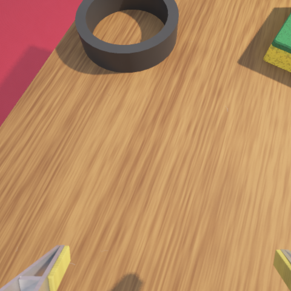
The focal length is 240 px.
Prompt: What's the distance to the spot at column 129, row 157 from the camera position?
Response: Approximately 18.9 cm.

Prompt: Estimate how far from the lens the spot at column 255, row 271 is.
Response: Approximately 15.4 cm.

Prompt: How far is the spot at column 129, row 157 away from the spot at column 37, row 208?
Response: Approximately 7.6 cm.

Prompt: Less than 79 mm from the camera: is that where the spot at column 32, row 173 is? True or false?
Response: False.

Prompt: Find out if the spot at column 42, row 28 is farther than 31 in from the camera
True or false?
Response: True.

